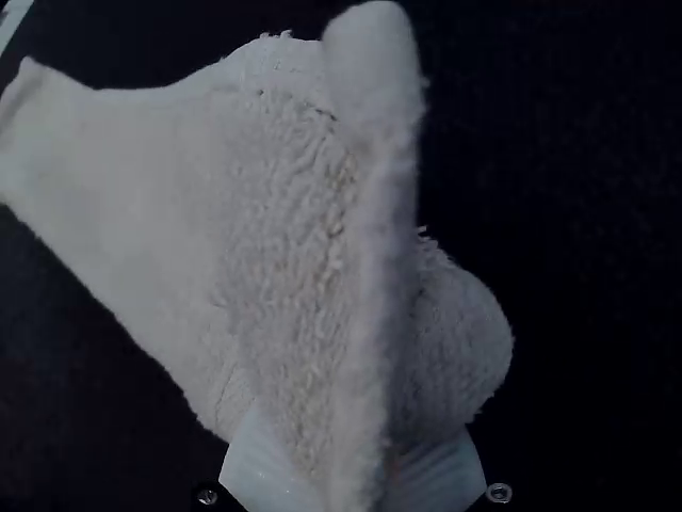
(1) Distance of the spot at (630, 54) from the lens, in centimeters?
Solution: Somewhere near 18.4 cm.
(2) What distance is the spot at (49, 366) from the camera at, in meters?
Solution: 0.291 m.
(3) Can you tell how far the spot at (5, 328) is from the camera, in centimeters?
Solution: Looks like 32.4 cm.
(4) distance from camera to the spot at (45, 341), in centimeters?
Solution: Estimated at 29.8 cm.
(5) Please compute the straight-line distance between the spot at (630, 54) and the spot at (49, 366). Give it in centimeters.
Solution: Close to 32.7 cm.
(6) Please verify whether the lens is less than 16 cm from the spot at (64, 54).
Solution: No.
